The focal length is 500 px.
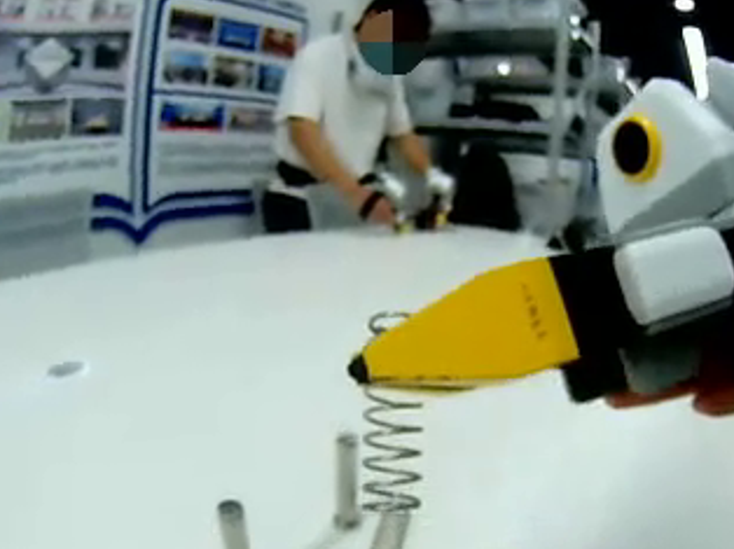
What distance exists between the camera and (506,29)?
2.262 metres

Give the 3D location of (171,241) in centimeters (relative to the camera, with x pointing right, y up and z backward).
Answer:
(-98.1, 18.3, -236.0)

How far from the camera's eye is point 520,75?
3544mm

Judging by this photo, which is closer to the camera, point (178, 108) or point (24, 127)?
point (24, 127)

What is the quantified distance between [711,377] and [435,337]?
0.112 metres

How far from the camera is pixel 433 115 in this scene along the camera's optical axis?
273.5 cm

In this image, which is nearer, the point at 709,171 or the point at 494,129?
the point at 709,171

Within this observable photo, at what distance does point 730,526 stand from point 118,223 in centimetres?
238.3

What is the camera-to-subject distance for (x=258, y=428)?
35.6cm

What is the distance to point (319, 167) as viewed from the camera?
147.8 cm

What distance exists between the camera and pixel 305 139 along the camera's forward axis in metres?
1.476

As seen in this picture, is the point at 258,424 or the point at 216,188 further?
the point at 216,188

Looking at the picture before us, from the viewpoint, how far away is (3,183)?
1628 mm

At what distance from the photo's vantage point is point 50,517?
0.227 m

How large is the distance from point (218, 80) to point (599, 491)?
2555 millimetres

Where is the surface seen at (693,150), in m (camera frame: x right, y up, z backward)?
(0.112, 0.048, -0.143)

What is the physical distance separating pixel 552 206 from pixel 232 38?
1825 mm

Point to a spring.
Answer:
[393, 449]
